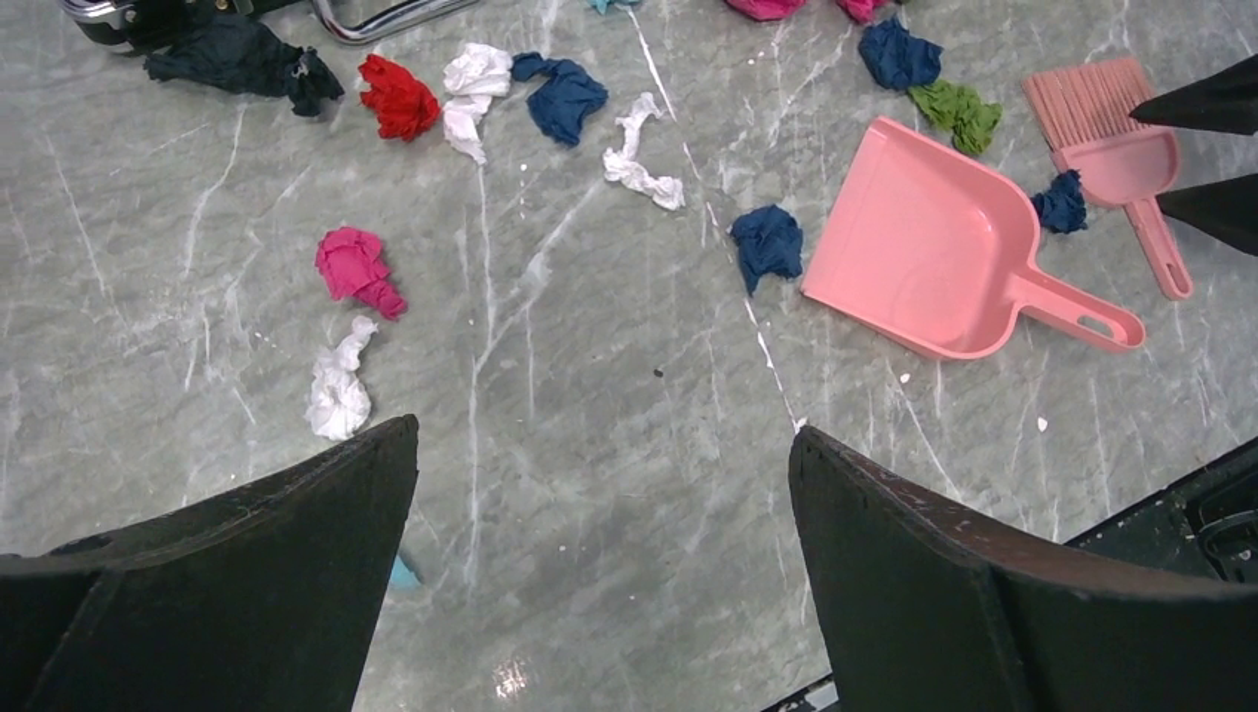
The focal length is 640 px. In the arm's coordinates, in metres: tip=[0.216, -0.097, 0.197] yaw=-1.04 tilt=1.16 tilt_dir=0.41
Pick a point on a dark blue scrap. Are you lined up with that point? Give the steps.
Dark blue scrap: at (570, 97)
Spot straight below the gripper: (518, 482)
Error right in the image ≈ 0.016 m
Error up in the image ≈ 0.212 m
Image right, in the arm's axes = (cos(yaw), sin(yaw)) = (cos(-1.04), sin(-1.04)) = (0.506, -0.862)
Image up, in the arm's axes = (-sin(yaw), cos(yaw)) = (0.862, 0.506)
Move = error right * image right + error up * image up = 0.016 * (0.506, -0.862) + 0.212 * (0.862, 0.506) = (0.191, 0.093) m
Target = tip + move = (0.216, -0.097) + (0.191, 0.093) = (0.407, -0.004) m
Length of the move = sqrt(0.191^2 + 0.093^2) = 0.212 m
Lined up (within 0.02 m)? 0.212 >= 0.02, so no
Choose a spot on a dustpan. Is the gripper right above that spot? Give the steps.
Dustpan: at (923, 267)
Spot straight below the gripper: (518, 482)
Error right in the image ≈ 0.255 m
Error up in the image ≈ 0.144 m
Image right, in the arm's axes = (cos(yaw), sin(yaw)) = (cos(-1.04), sin(-1.04)) = (0.506, -0.862)
Image up, in the arm's axes = (-sin(yaw), cos(yaw)) = (0.862, 0.506)
Move = error right * image right + error up * image up = 0.255 * (0.506, -0.862) + 0.144 * (0.862, 0.506) = (0.253, -0.147) m
Target = tip + move = (0.216, -0.097) + (0.253, -0.147) = (0.469, -0.244) m
Length of the move = sqrt(0.253^2 + (-0.147)^2) = 0.293 m
Lined up (within 0.02 m)? 0.293 >= 0.02, so no
